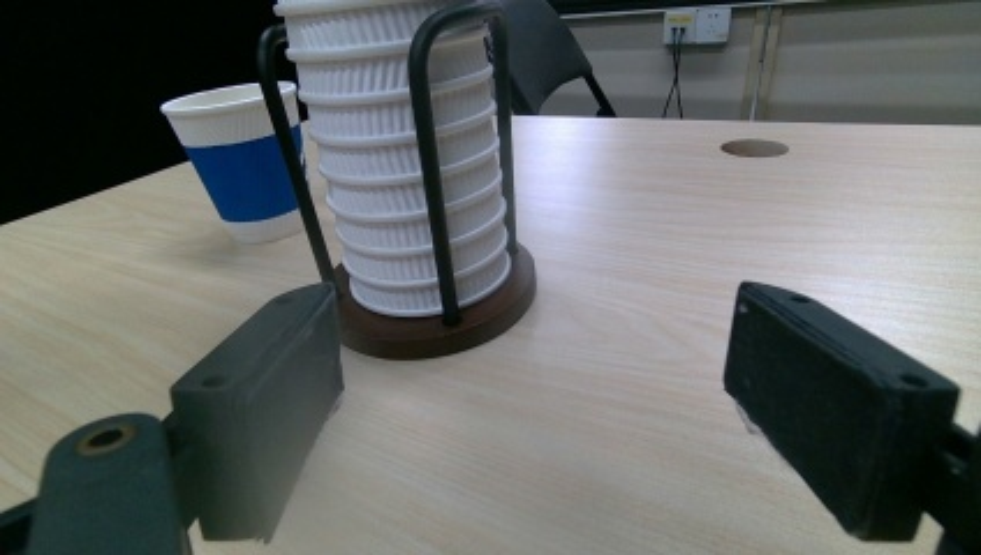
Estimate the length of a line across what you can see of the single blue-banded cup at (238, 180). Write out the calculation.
True size ≈ 10.8 cm
Endpoints: (208, 92), (259, 241)
Apparent size = √((259 − 208)² + (241 − 92)²) = 157 px
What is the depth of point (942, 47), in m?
1.214
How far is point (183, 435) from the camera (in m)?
0.063
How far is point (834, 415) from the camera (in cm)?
7.1
